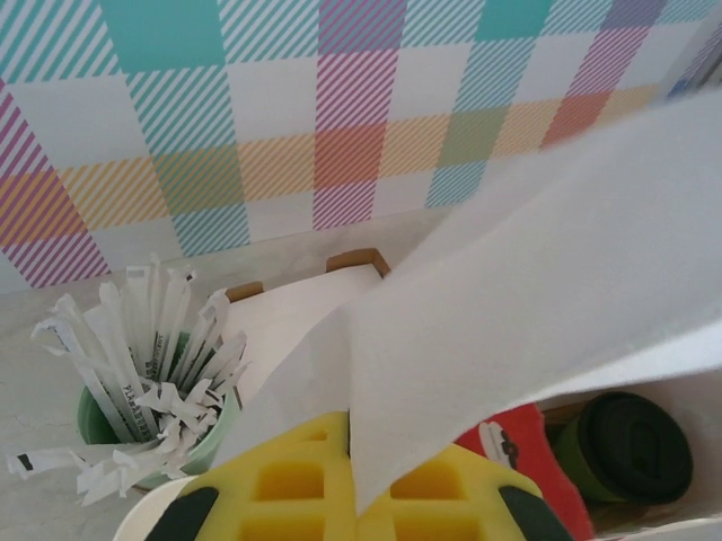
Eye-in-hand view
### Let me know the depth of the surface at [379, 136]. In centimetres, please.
53.4 cm or so.

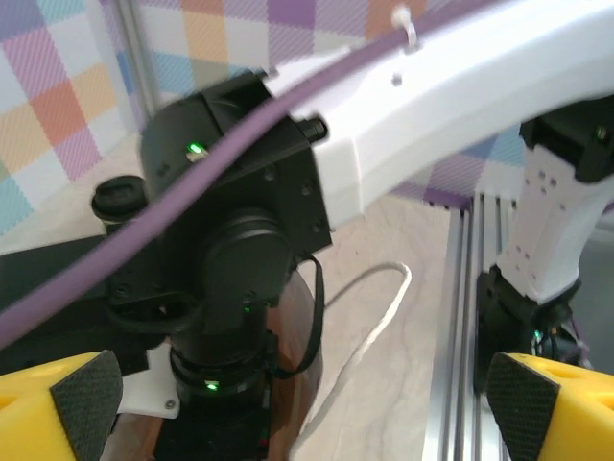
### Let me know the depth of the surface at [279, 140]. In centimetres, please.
13.1 cm or so.

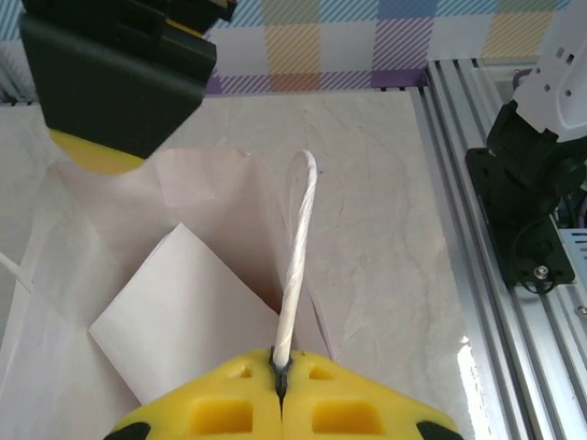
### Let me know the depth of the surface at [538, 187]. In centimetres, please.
41.0 cm or so.

